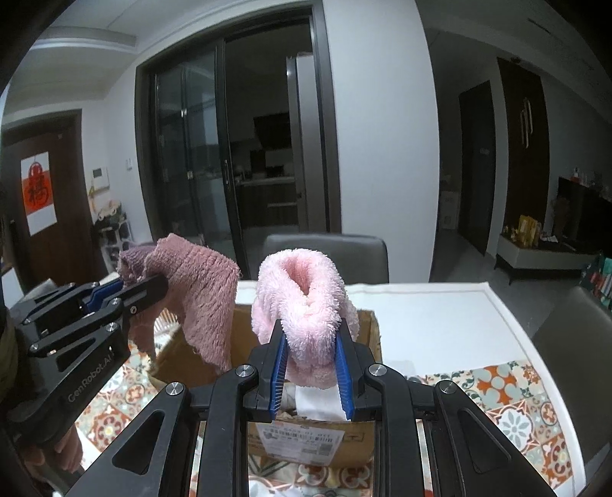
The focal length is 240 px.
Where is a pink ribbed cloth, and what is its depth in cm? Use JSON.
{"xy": [290, 282], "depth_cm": 13.3}
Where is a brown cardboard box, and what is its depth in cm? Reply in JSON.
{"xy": [177, 363], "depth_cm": 23.3}
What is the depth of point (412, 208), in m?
1.259
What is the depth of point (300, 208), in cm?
165.5
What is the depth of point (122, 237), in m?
1.610
